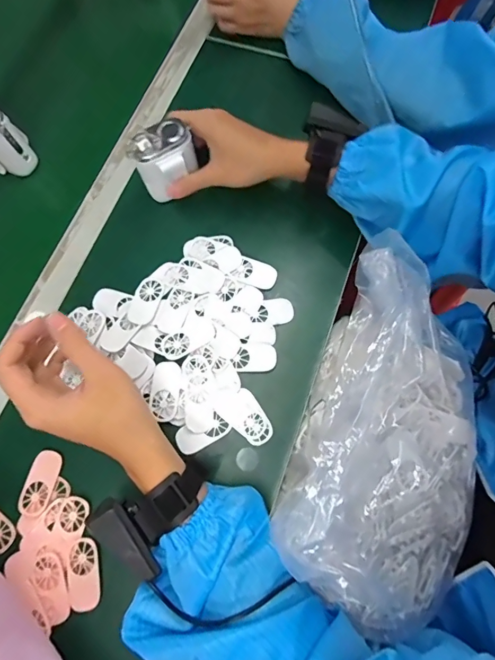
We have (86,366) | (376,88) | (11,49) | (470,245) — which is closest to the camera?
(86,366)

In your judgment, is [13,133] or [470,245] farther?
[13,133]

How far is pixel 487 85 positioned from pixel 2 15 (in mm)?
864

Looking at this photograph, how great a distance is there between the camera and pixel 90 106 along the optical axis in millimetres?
822

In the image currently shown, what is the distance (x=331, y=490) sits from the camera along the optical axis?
250mm

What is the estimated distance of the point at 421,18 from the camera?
607mm

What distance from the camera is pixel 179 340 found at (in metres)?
0.433

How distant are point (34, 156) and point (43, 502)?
408 mm

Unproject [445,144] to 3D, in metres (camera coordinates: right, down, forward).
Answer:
(0.229, -0.215, 0.453)

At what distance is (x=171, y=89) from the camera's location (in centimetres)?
54.1

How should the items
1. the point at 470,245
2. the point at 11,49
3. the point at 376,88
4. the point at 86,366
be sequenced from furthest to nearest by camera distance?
the point at 11,49 → the point at 376,88 → the point at 470,245 → the point at 86,366

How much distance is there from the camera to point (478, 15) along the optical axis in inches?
22.79

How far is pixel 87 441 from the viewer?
33.9cm

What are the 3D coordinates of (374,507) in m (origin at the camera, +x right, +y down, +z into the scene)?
(0.118, 0.162, 0.389)

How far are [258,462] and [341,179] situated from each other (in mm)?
296

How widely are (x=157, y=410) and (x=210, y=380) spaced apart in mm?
60

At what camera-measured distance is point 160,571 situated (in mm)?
347

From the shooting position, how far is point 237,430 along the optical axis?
417mm

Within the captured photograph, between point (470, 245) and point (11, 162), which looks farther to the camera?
point (11, 162)

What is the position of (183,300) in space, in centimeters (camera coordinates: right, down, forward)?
(-7.1, -3.4, 45.1)

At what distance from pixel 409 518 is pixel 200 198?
0.410m

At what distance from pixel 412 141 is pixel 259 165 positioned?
0.158m
